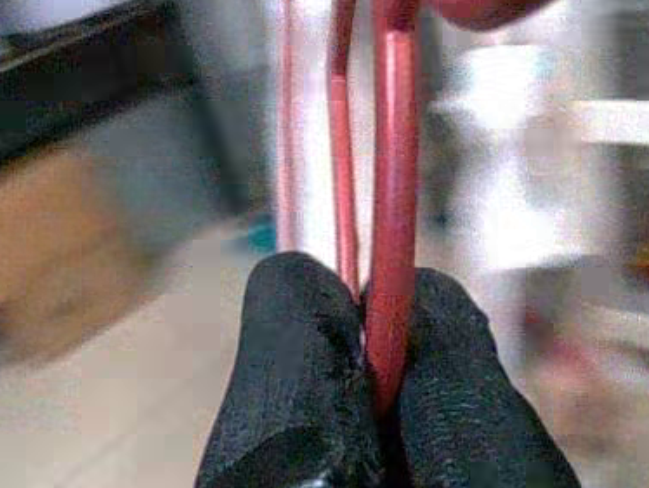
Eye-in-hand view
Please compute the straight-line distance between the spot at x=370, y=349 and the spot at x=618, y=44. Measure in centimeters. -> It comes to 101.1 cm.
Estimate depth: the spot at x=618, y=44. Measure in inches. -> 37.9 in.
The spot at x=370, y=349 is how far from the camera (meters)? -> About 0.073 m from the camera.
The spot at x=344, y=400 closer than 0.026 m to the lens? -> no
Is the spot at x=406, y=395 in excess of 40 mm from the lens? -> yes
